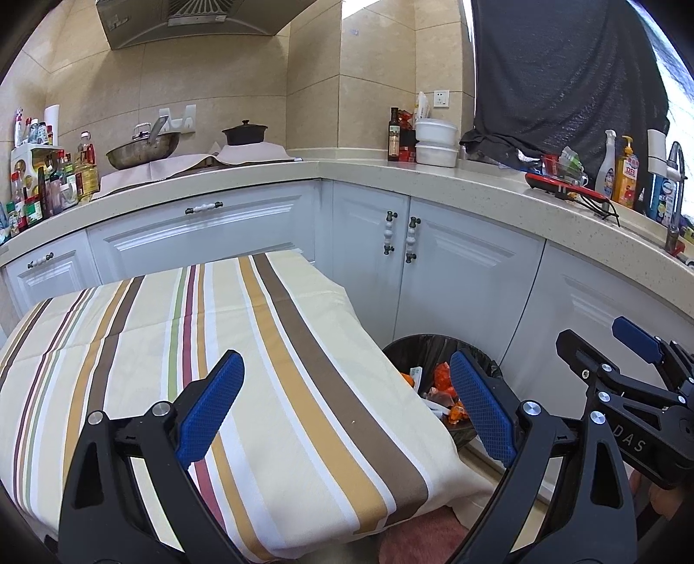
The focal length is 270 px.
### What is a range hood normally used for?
Removing cooking smoke and fumes

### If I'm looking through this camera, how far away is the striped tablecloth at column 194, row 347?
29 cm

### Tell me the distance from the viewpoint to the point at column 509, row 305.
48 cm

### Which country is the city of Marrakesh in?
Morocco

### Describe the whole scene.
This is a kitchen with pale cabinets, a curved light countertop and beige wall tiles. Cookware, bottles and containers sit along the counter, and a table with a striped cloth stands in front. A lined trash bin is on the floor by the cabinets, and black gripper parts with blue pads show in the foreground.

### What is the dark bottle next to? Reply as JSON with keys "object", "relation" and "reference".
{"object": "dark bottle", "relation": "next to", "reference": "white plastic containers"}

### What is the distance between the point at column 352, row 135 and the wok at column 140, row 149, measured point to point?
81 cm

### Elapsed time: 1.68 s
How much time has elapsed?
The elapsed time is 1.68 s.

